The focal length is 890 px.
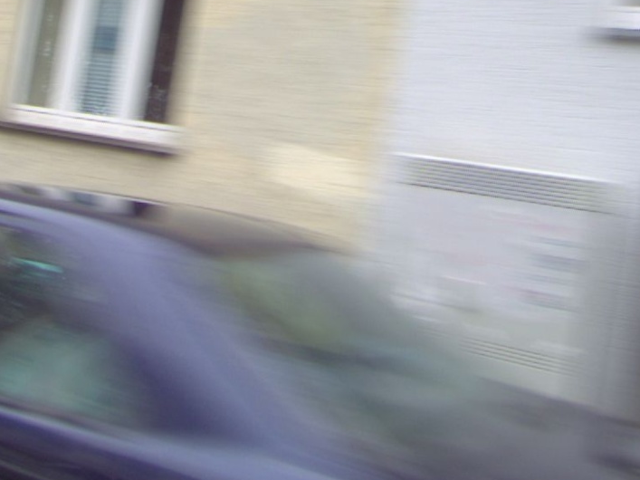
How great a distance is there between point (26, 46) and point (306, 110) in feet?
9.94

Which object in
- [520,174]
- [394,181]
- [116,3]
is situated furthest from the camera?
[116,3]

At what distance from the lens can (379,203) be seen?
21.2 feet

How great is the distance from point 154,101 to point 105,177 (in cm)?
94

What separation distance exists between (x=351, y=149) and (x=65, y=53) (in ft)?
9.70

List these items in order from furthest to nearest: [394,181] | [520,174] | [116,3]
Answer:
[116,3]
[394,181]
[520,174]

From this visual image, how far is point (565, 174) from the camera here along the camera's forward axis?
603 centimetres

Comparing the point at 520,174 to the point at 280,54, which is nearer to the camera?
the point at 520,174

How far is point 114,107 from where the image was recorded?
301 inches

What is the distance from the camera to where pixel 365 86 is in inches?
256

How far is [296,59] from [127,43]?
67.4 inches

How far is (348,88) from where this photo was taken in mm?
6553

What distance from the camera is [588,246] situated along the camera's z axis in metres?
5.43

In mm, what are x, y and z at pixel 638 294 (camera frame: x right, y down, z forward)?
(1912, 304, 5846)

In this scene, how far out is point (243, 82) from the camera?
22.7 ft

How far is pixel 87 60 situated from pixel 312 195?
2.61m

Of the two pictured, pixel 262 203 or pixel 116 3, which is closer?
pixel 262 203

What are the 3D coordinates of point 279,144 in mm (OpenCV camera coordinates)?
(-316, -697, 6754)

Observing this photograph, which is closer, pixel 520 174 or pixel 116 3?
pixel 520 174

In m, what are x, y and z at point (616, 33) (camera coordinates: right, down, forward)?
(1.83, -1.26, 5.84)

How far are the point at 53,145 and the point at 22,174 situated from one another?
433mm

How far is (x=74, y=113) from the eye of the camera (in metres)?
7.71

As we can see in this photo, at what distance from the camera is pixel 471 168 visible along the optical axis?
223 inches
